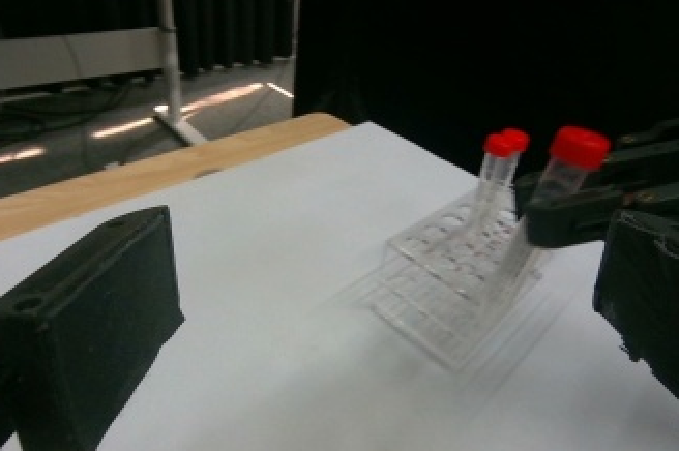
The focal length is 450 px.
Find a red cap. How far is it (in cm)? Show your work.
Location: (580, 147)
Edges: (574, 165), (586, 129)
Apparent size = √((586 - 574)² + (165 - 129)²) = 38 px
Actual size ≈ 1.7 cm
Distance = focal length · actual size / apparent size = 450 · 1.7 / 38 = 20.1 cm
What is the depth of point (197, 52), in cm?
226.4
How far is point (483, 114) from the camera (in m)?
1.17
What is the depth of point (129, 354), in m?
0.07
